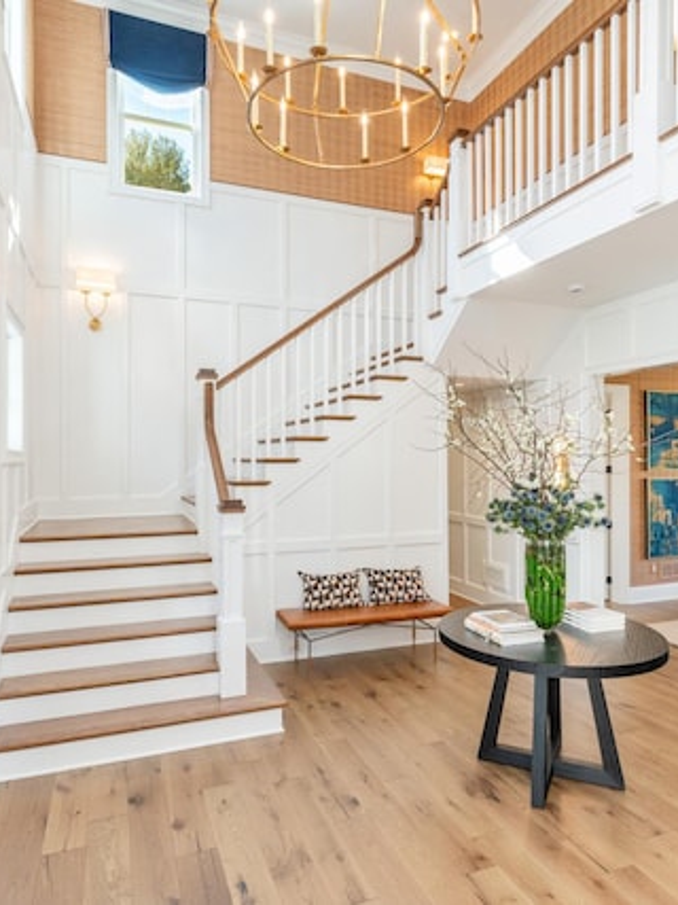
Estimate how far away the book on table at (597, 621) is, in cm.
322.1
